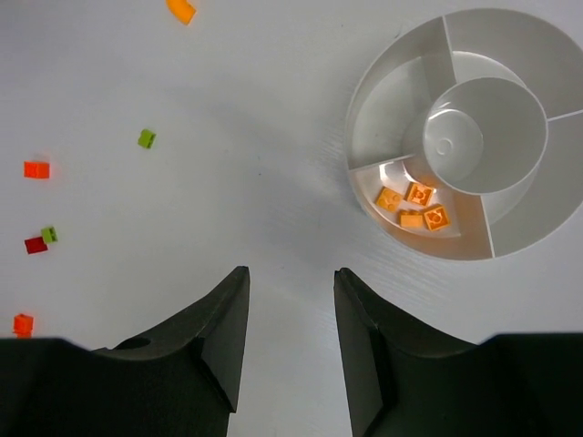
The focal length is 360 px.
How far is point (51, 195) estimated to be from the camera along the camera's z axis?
0.367m

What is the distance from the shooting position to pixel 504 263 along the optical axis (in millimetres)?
306

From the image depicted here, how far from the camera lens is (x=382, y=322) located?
8.7cm

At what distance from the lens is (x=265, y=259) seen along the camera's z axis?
340 mm

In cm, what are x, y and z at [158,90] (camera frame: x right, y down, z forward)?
(-13.1, -12.4, 33.2)

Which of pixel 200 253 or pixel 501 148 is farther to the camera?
pixel 200 253

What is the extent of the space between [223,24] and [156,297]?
0.268 m

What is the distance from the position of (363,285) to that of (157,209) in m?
0.282

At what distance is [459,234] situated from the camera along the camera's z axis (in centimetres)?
27.2

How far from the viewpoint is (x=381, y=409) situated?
7.0 cm

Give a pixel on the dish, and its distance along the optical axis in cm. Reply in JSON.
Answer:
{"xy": [393, 86], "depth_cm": 27.7}

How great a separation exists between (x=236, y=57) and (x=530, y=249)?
304 millimetres

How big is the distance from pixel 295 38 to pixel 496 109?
17.6 centimetres

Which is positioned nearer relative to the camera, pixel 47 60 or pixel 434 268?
pixel 434 268

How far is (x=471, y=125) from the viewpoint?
27.1cm

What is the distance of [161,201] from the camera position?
34.8 cm

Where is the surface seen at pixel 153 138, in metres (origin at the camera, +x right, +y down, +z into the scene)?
(-0.137, -0.080, 0.339)

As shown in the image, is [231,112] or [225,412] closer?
[225,412]
